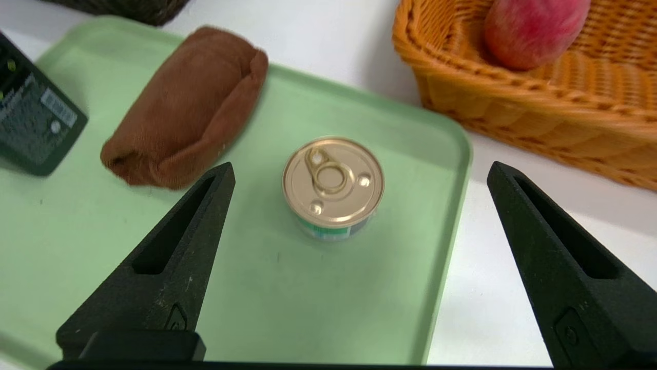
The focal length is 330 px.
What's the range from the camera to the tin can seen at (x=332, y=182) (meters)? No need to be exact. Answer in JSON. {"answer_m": 0.22}
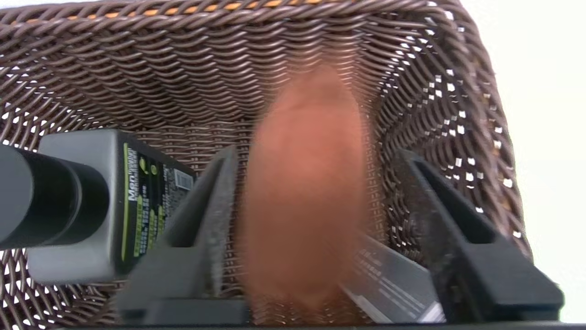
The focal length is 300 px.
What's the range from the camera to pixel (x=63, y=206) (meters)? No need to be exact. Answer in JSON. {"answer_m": 0.10}
